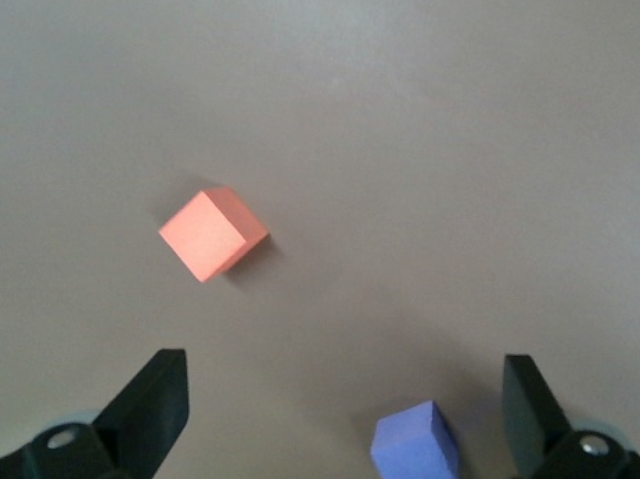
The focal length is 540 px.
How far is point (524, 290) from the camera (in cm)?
50.7
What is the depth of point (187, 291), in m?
0.55
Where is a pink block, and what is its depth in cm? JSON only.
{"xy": [214, 231], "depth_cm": 48.6}
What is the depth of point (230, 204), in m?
0.52
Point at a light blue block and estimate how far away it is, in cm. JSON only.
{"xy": [413, 453], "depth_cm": 46.9}
